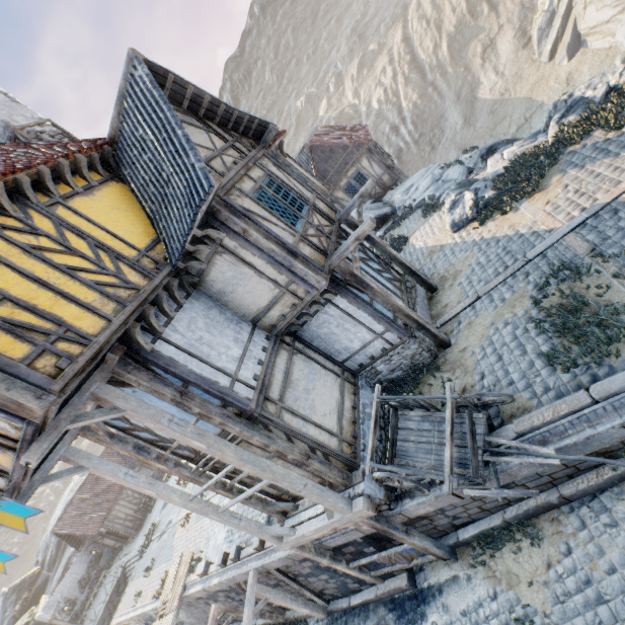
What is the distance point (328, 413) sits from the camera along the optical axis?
8.19 meters

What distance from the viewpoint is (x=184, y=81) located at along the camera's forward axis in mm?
7665

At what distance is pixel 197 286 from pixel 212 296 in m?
0.44

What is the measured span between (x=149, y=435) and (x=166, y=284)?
3727 mm

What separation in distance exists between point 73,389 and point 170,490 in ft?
13.2

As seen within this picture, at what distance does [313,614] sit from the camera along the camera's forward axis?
424 inches

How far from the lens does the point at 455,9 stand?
40.3 metres

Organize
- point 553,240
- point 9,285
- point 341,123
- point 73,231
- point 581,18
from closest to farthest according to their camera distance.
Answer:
point 9,285, point 73,231, point 553,240, point 581,18, point 341,123

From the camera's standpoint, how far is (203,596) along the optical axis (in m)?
13.9

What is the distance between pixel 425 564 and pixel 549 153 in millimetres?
12335

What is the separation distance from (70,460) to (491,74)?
47.1 meters

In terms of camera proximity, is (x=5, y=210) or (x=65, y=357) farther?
(x=5, y=210)

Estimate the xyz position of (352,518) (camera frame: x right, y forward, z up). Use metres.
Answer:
(0.87, 7.13, -4.55)

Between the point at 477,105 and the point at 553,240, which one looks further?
the point at 477,105

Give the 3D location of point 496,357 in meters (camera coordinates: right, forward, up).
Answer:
(4.22, 7.45, -1.02)

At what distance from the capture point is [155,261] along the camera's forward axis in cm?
700

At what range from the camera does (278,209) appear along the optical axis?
8.08 m

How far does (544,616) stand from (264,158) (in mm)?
12006

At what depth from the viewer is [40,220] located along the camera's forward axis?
589cm

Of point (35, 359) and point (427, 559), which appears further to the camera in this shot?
point (427, 559)

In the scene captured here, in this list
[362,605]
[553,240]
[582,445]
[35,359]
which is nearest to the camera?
[35,359]

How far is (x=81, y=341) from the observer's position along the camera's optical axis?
16.2ft

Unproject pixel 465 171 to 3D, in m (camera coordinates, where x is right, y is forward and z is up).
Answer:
(6.30, 13.47, 5.80)
